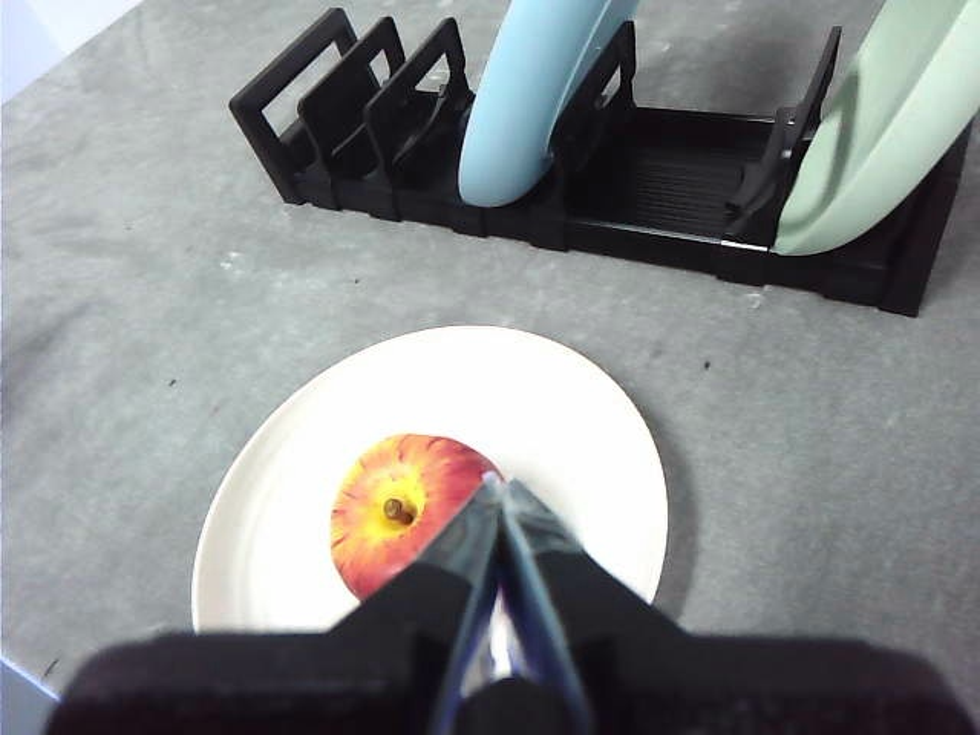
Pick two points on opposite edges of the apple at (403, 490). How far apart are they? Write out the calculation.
True size: about 6.1 cm
Edge pixels: (335, 563), (451, 439)
Apparent size = sqrt((451 - 335)^2 + (563 - 439)^2) = 170 px
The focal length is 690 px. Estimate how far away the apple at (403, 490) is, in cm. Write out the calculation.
Depth = focal length * true size / apparent size = 690 * 6.1 / 170 = 24.8 cm
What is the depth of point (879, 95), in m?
0.35
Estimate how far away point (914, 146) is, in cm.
22.5
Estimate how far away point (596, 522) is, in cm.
28.4
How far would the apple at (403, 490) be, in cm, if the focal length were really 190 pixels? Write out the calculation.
Depth = focal length * true size / apparent size = 190 * 6.1 / 170 = 6.8 cm
